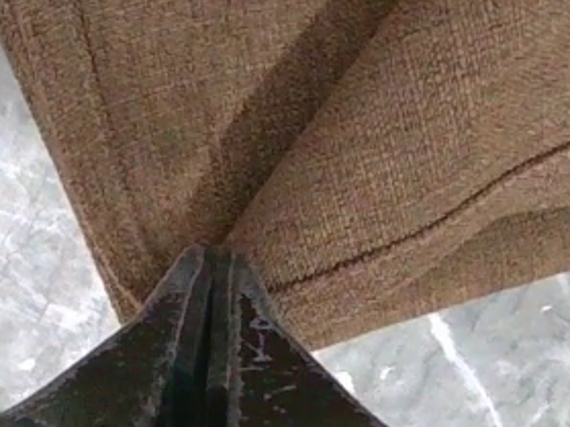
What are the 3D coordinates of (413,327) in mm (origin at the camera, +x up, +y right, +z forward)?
(-26, 29, 205)

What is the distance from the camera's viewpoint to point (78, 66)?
148 mm

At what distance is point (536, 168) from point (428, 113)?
29 millimetres

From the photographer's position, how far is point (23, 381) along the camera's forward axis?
19.1 centimetres

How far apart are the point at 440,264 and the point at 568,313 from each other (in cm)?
5.4

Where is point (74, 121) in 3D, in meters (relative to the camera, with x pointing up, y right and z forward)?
(0.016, -0.037, 0.152)

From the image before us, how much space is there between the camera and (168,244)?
168 mm

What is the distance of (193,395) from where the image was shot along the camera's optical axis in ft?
0.287

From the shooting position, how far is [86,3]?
144 mm

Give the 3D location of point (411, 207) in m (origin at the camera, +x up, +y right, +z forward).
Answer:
(0.001, 0.022, 0.153)

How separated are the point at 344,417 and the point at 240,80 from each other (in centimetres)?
8.9

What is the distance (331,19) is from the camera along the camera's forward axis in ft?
0.506

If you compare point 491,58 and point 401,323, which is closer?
point 491,58

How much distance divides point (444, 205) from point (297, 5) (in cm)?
4.3

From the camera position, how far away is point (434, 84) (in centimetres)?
14.5

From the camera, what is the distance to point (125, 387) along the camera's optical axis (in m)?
0.087

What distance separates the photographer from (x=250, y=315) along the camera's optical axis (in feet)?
0.357

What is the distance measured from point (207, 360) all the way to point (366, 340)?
0.112 m

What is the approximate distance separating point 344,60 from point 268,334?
0.071 metres
